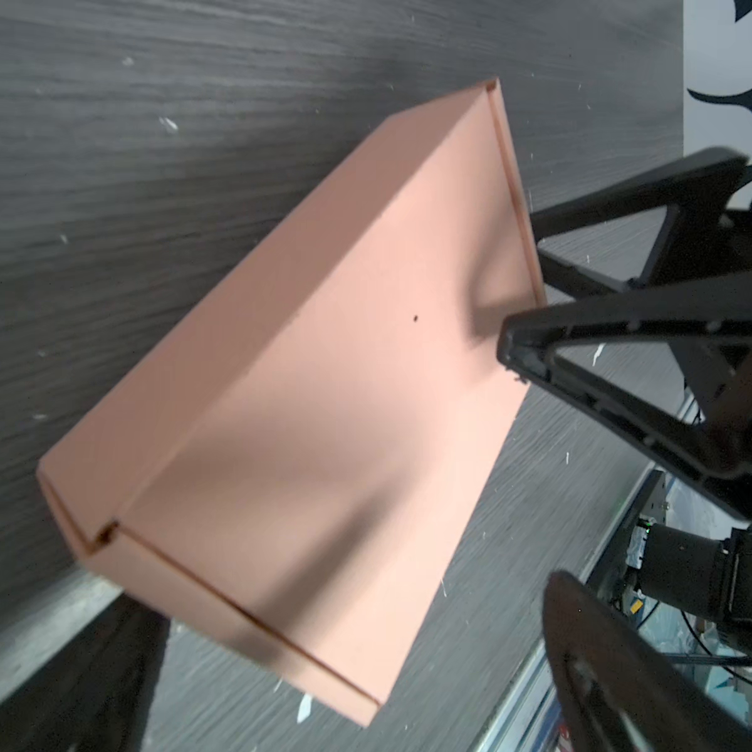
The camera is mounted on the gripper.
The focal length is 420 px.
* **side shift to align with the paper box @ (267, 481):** 1.6 cm left
